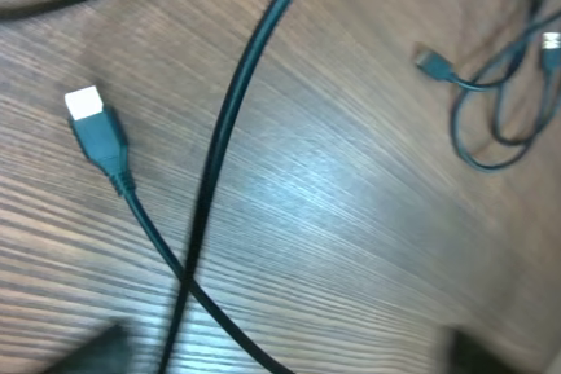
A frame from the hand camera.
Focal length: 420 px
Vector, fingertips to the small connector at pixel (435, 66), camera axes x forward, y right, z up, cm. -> [21.6, 10.7, 12.8]
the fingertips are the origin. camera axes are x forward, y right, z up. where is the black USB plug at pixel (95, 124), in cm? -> [9.6, -9.0, 6.5]
